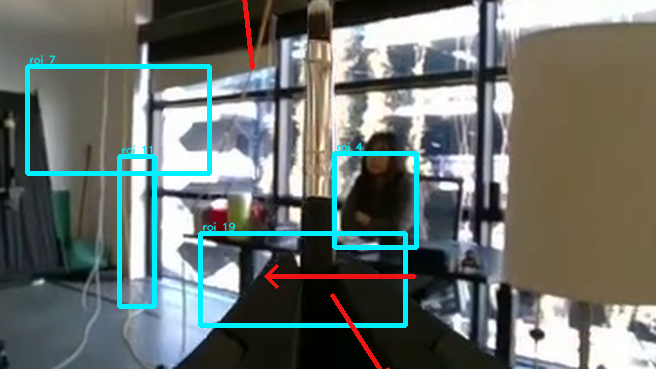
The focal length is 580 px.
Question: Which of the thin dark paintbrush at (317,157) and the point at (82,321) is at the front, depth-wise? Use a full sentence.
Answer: Of the thin dark paintbrush at (317,157) and the point at (82,321), the one in front from the camera's view is the thin dark paintbrush at (317,157).

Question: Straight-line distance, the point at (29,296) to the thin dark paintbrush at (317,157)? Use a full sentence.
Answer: Going straight from the point at (29,296) to the thin dark paintbrush at (317,157) covers 4.72 m.

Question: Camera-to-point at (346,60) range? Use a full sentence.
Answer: Measured from the camera, the point at (346,60) is 4.07 m away.

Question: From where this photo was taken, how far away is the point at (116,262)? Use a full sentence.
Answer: Along the camera's viewing axis, the point at (116,262) is 4.83 m out.

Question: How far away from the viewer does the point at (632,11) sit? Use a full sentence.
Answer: Looking through the camera, the point at (632,11) is about 3.15 m away.

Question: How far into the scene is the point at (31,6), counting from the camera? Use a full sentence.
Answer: The range from the camera to the point at (31,6) is 4.33 m.

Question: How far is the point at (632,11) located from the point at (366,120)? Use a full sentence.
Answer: From the point at (632,11) to the point at (366,120) it is 1.61 m.

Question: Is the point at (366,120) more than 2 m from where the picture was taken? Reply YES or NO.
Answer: YES

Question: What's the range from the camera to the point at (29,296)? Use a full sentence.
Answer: The image puts the point at (29,296) at a depth of 4.16 m.

